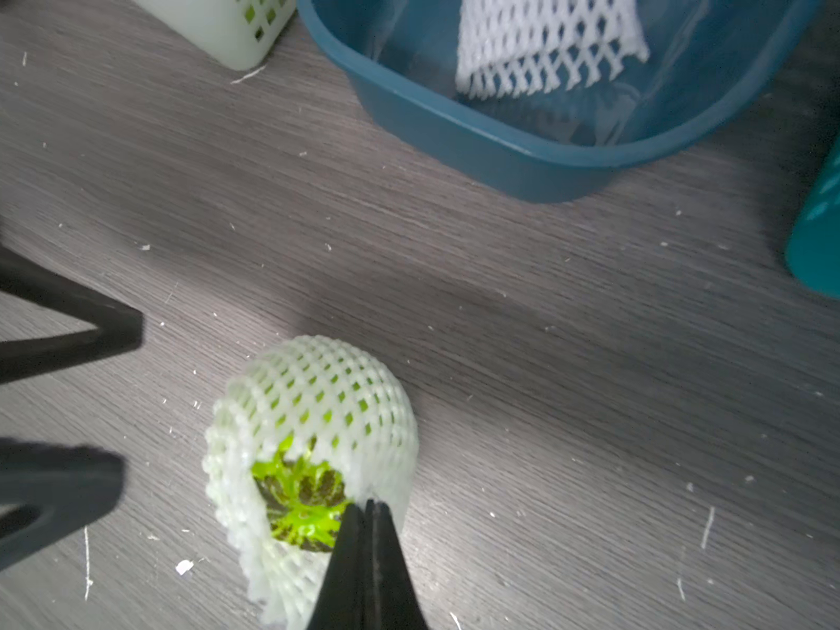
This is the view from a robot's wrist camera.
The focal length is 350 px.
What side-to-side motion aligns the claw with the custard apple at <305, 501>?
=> 0.8 in left.
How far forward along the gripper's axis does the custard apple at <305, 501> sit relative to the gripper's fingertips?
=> 0.4 in.
